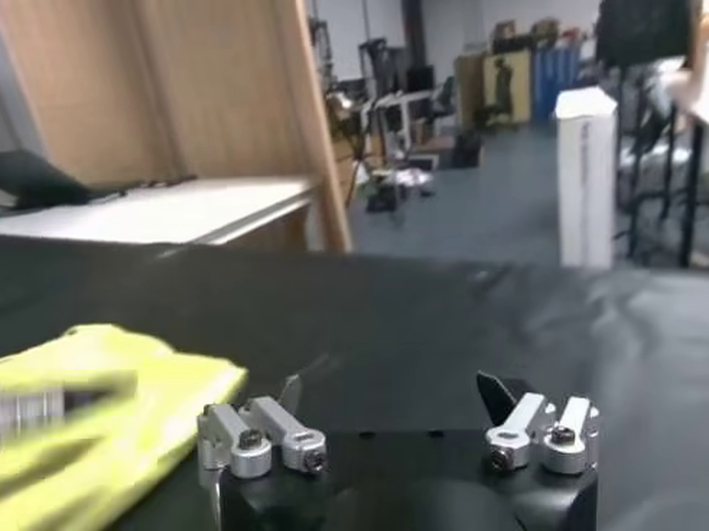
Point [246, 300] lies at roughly 0.54 m from the camera.
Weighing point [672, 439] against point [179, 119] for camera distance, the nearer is point [672, 439].
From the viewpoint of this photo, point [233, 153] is 1.80 m away.
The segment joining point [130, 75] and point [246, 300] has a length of 1.60 m.
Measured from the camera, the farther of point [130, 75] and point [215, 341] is point [130, 75].
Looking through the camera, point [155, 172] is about 1.90 m away.
